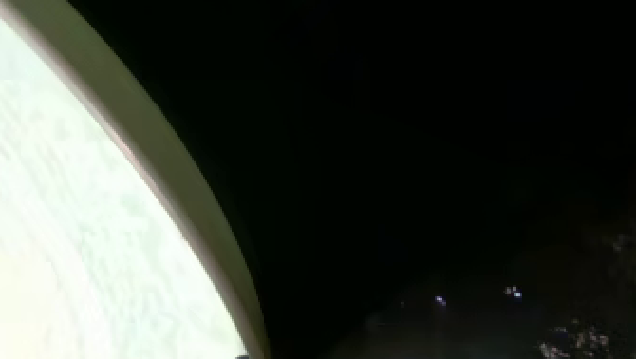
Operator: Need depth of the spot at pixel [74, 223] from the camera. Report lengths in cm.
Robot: 10.0
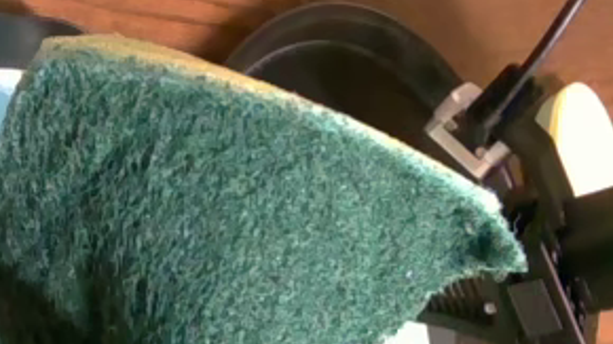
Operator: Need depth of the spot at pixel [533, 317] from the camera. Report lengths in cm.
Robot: 32.3
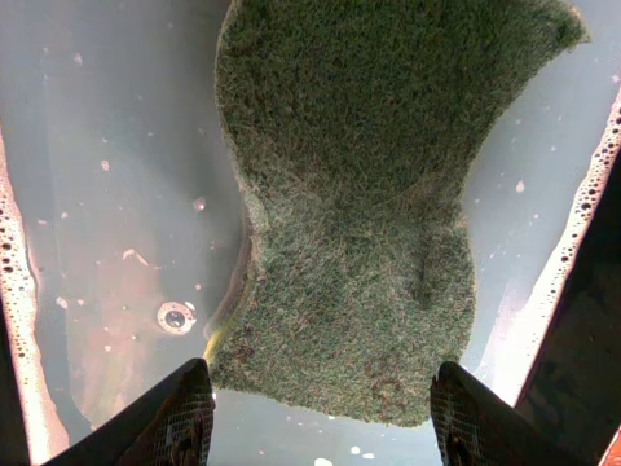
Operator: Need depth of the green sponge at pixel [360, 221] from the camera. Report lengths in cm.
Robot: 10.3
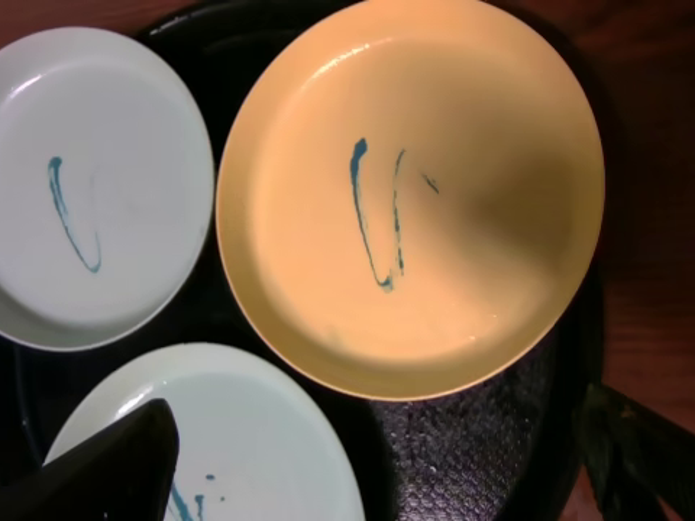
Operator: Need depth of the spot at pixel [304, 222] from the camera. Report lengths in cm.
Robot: 24.5
